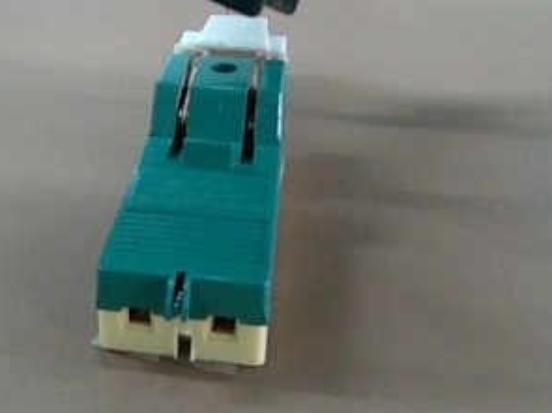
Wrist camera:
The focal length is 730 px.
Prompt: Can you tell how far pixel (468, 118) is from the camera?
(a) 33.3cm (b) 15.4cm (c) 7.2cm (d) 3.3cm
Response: a

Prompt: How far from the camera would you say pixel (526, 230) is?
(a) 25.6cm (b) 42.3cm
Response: a

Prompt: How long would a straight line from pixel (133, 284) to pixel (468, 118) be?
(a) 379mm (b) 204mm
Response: b

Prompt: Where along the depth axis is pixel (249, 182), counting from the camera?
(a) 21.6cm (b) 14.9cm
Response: a

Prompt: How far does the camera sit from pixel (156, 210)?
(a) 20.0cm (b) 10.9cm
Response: a

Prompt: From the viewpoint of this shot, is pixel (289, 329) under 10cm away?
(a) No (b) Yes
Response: a

